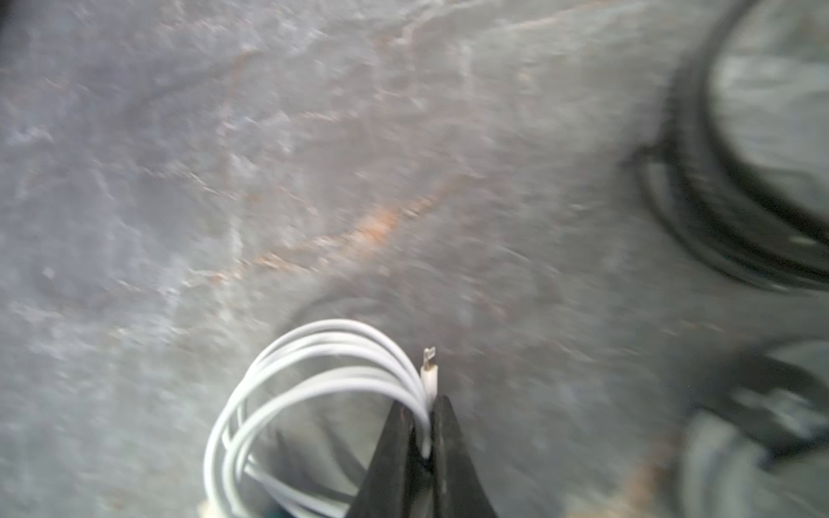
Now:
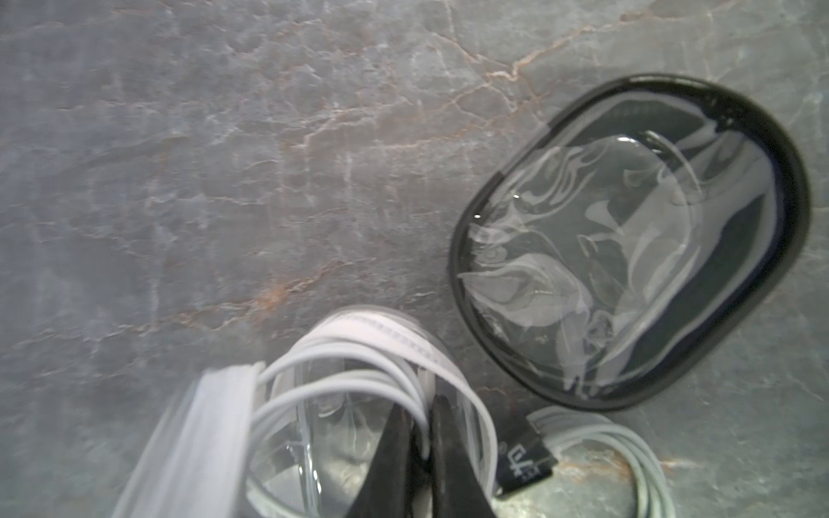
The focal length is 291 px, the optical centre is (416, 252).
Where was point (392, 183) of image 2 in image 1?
[527, 70]
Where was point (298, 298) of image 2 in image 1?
[412, 224]
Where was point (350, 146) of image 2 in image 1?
[465, 32]
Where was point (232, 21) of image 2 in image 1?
out of view
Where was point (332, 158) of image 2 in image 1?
[443, 50]
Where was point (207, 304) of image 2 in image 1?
[298, 241]
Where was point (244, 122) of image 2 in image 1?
[327, 23]
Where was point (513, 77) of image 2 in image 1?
out of view
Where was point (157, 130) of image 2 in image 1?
[225, 48]
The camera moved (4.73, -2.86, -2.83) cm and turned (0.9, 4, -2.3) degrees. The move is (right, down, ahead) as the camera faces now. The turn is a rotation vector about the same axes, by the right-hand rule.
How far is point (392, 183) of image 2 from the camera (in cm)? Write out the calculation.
Match in image 1: (527, 70)
Lens distortion: small, but non-square pixels can throw off triangulation
Depth ≈ 13.9 cm
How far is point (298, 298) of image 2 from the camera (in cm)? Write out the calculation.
Match in image 1: (412, 224)
Lens distortion: small
With the camera's turn undone = (412, 224) rotated by (-0.9, -4, 2.3) degrees = (393, 228)
Parallax in x = 393 - 298 = 95 px
Pixels from centre = 393 - 416 = -23 px
Depth = (focal length × move right - pixels from centre × move ahead) / parallax = (291 × 4.73 - (-23) × (-2.83)) / 95 = (1376.43 - 65.09) / 95 = 1311.34 / 95 = 13.8 cm
